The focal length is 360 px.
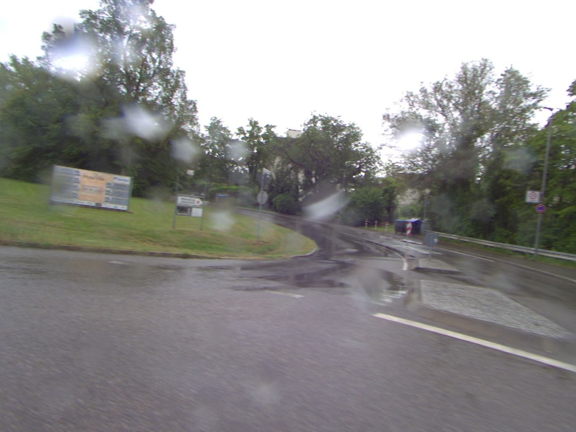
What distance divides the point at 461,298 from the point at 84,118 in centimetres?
3602

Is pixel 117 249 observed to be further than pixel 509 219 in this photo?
No

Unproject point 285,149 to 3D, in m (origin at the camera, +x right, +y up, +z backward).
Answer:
(-0.30, 9.28, -51.73)

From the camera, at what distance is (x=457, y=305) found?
6.34 meters

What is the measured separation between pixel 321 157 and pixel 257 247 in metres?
39.2

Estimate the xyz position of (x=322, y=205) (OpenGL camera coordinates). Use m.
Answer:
(4.73, 1.41, -48.59)

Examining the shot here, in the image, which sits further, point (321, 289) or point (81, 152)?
point (81, 152)

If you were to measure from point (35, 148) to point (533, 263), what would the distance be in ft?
166

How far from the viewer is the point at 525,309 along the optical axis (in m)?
6.69

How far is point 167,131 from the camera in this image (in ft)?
136

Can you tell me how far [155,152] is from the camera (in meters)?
46.2

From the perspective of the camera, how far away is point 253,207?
194ft

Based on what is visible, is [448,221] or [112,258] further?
[448,221]

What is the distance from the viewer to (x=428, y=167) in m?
28.5

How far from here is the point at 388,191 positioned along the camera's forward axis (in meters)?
41.8

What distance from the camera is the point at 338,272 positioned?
10317 millimetres

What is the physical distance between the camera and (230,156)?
69978 millimetres

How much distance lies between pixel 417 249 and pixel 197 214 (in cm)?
1345

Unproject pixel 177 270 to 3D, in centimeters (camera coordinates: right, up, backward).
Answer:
(-245, -117, -808)

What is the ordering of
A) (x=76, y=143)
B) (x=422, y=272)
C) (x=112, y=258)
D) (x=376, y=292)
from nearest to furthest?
(x=376, y=292)
(x=112, y=258)
(x=422, y=272)
(x=76, y=143)

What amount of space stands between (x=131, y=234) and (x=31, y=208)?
7577 millimetres

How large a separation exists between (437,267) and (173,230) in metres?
10.2

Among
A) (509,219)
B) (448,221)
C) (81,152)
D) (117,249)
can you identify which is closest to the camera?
(117,249)
